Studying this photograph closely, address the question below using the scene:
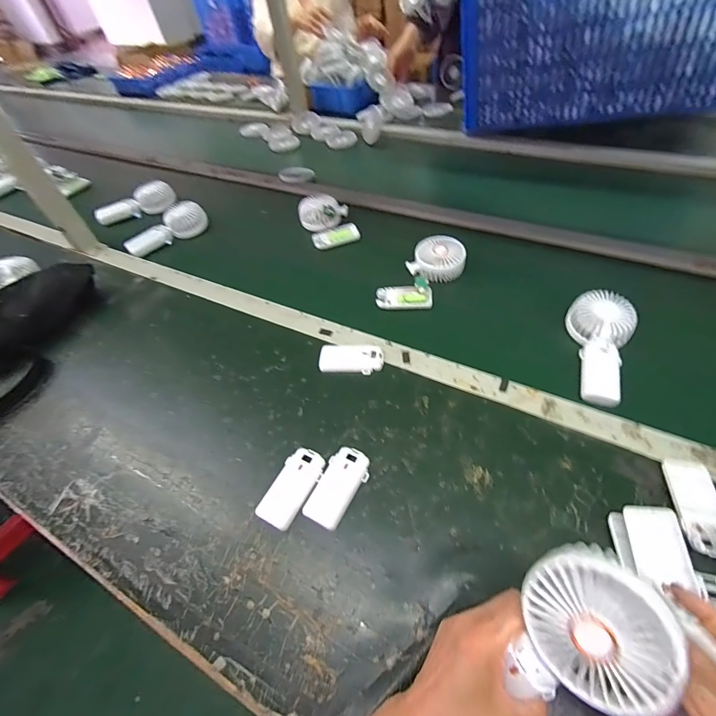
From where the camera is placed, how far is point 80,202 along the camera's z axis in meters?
1.200

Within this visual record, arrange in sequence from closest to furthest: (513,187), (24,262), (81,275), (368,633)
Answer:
(368,633), (81,275), (24,262), (513,187)

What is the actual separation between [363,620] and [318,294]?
0.818 metres

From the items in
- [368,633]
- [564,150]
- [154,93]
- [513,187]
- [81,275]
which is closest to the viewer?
[368,633]

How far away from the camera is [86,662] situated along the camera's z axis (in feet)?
3.395

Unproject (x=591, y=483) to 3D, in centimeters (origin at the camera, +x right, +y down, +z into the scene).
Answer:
(27.0, 14.6, 41.4)

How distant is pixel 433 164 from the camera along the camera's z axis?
116.7 centimetres

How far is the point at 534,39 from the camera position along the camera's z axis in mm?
886

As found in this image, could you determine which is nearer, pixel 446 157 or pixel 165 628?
pixel 165 628

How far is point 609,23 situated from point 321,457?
1132 mm

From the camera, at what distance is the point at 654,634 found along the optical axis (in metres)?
0.203

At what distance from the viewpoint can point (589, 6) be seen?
0.815 metres

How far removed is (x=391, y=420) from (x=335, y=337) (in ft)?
0.590

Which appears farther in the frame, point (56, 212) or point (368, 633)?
point (56, 212)

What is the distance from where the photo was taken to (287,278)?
1.009 meters

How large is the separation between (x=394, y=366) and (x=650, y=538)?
35.0 centimetres

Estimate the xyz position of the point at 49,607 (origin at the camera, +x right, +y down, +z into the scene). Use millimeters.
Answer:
(-931, 755, 1145)

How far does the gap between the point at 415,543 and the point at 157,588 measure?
28.4 centimetres

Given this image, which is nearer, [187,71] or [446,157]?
[446,157]

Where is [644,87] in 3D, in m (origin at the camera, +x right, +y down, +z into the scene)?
(0.690, -0.650, 0.871)

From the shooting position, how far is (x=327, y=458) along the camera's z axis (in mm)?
467

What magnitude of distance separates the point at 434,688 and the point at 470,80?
1.243m

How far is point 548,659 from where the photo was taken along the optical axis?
0.794 feet
